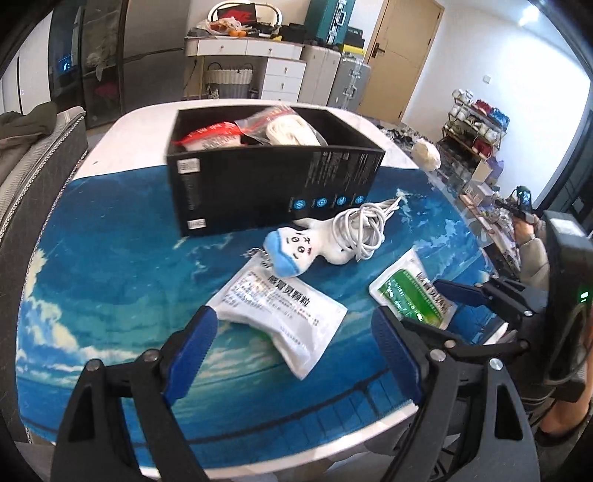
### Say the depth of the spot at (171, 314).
5 inches

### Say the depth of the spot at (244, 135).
7 inches

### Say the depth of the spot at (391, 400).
5 inches

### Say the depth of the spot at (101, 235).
6 inches

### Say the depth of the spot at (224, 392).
4 inches

